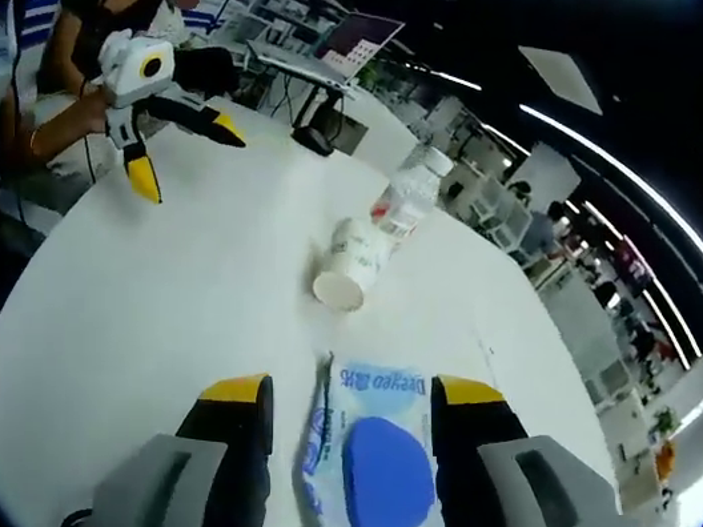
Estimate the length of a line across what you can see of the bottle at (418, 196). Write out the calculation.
Physical size ≈ 5.8 cm
Endpoints: (393, 177), (432, 207)
Apparent size = √((432 − 393)² + (207 − 177)²) = 49 px
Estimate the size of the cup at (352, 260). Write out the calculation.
Physical size ≈ 10.2 cm
Endpoints: (330, 306), (371, 224)
Apparent size = √((371 − 330)² + (306 − 224)²) = 92 px
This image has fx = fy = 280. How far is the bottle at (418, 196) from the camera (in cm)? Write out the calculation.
Distance from the camera = focal length × physical size / apparent size = 280 × 5.8 / 49 = 33.1 cm
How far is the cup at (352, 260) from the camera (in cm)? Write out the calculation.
Distance from the camera = focal length × physical size / apparent size = 280 × 10.2 / 92 = 31.0 cm
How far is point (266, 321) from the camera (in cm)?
24.5
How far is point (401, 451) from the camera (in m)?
0.192
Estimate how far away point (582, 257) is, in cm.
285.7
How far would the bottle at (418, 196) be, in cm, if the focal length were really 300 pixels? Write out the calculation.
Distance from the camera = focal length × physical size / apparent size = 300 × 5.8 / 49 = 35.5 cm
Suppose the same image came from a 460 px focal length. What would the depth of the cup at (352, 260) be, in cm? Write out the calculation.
Distance from the camera = focal length × physical size / apparent size = 460 × 10.2 / 92 = 51.0 cm
